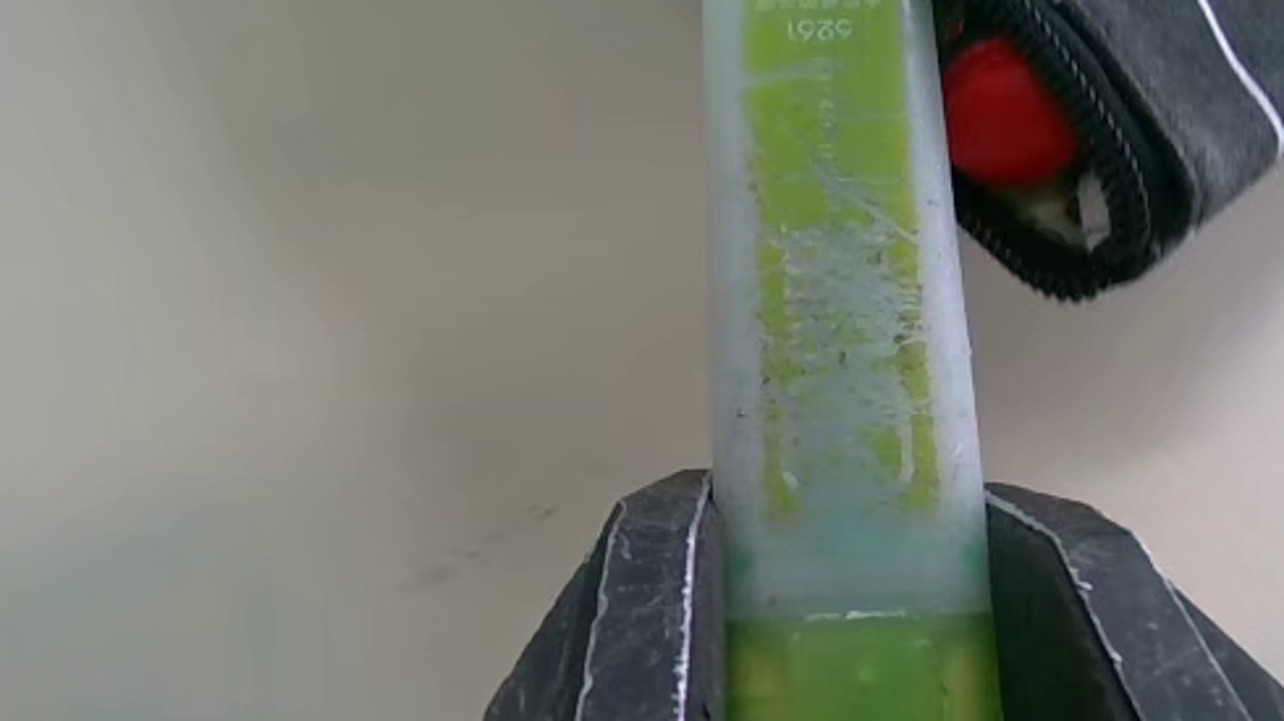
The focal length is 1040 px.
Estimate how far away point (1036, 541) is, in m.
0.080
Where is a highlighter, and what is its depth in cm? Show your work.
Location: (829, 239)
Edge pixels: (713, 466), (978, 462)
Size in pixels = sqrt((978 - 713)^2 + (466 - 462)^2) = 265 px
Real size ≈ 2.3 cm
Distance from the camera = focal length * real size / size in pixels = 1040 * 2.3 / 265 = 9.0 cm
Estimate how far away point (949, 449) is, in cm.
9.0
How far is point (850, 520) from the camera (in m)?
0.087
